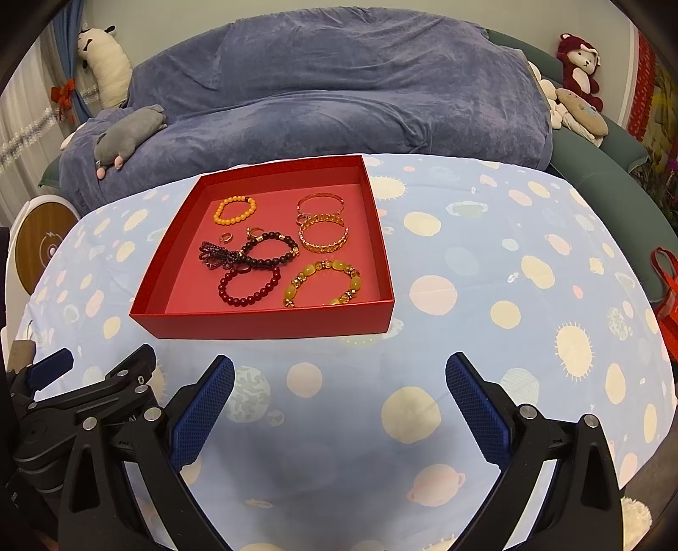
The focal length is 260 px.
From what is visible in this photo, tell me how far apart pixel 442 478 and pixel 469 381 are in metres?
0.127

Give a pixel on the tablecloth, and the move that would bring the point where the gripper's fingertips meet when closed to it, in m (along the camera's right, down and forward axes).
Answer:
(466,263), offset (0.138, -0.061, 0.136)

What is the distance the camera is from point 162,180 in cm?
76.6

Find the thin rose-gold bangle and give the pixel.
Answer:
(320,204)

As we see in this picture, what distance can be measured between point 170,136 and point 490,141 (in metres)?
1.255

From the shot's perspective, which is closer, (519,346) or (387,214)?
(519,346)

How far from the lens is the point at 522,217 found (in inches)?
12.39

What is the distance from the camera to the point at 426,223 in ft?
1.009

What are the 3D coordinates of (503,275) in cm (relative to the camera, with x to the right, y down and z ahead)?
(18.1, -1.1, 25.2)

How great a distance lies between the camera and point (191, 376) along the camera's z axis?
20.3 cm

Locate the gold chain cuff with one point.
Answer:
(324,238)

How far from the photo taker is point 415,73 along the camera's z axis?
0.846 m

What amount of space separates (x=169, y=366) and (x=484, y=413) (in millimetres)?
258

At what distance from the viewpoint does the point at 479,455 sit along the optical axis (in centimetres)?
15.0

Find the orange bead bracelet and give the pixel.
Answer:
(235,209)

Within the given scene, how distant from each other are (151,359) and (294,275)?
16.2 centimetres

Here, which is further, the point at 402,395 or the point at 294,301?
the point at 294,301

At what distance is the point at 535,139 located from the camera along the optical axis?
2.364 feet

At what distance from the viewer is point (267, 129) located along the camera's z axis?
28.86 inches

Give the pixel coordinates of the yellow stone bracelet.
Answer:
(324, 283)

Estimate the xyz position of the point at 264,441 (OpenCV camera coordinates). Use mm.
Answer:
(-59, 120, 171)

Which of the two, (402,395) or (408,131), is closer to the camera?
(402,395)

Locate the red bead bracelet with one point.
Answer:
(249, 286)
